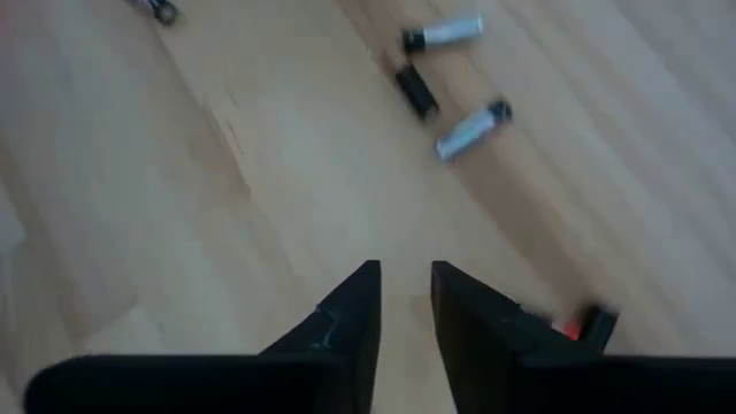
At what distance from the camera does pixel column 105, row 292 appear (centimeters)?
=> 22.6 centimeters
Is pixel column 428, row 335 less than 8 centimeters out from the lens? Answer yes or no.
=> No
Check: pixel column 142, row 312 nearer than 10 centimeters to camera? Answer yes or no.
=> No
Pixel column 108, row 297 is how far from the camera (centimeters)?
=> 22.6 centimeters
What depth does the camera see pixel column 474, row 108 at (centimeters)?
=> 22.5 centimeters
